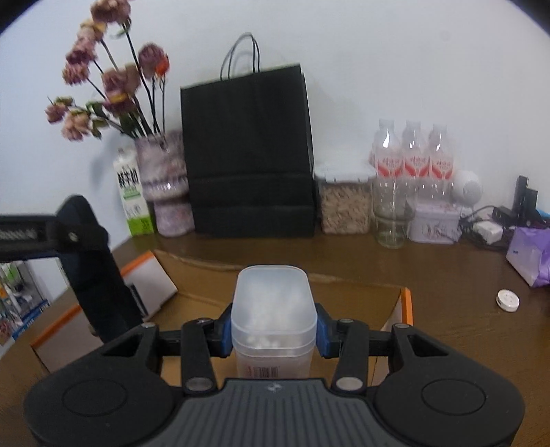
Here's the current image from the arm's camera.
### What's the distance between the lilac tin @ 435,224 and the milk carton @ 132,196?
The Euclidean distance from the lilac tin @ 435,224 to the milk carton @ 132,196 measures 0.691 m.

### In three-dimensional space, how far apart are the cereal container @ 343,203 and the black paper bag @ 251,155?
A string stretched from the cereal container @ 343,203 to the black paper bag @ 251,155 would measure 0.198 m.

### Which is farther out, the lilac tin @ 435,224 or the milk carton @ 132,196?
Depth comparison of the lilac tin @ 435,224 and the milk carton @ 132,196: the farther is the milk carton.

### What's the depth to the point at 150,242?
The point at 150,242 appears at a camera distance of 0.567 m.

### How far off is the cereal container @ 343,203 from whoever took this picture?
Measured from the camera, the cereal container @ 343,203 is 0.469 m away.

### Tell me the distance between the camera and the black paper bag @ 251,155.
The range from the camera to the black paper bag @ 251,155 is 0.460 m.

